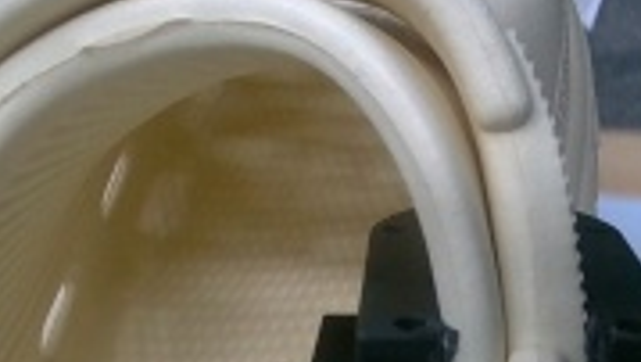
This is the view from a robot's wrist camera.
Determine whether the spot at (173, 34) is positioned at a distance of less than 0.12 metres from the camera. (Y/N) Y.
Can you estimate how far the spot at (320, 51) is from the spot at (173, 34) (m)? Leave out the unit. 0.016
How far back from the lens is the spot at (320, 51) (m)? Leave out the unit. 0.083
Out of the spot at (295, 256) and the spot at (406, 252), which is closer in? spot at (406, 252)
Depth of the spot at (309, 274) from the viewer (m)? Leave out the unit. 0.140
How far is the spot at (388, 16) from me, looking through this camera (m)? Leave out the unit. 0.084
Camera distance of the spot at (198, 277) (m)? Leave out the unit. 0.148
